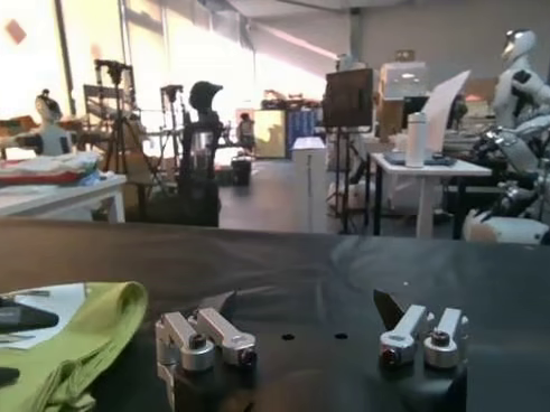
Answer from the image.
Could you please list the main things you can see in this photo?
I can see a dark tabletop, metal grippers, folded yellow-green fabric, tables, tripods, a white bottle and humanoid robots.
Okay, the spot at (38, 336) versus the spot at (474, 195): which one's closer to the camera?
Closer: the spot at (38, 336)
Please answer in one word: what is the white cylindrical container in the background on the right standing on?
Table
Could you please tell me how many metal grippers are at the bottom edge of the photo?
There are two metal grippers.
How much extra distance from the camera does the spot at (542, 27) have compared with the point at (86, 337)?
The spot at (542, 27) is 20.4 ft farther back.
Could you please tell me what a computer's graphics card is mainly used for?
A graphics card is mainly used to produce the images and video shown on a screen.
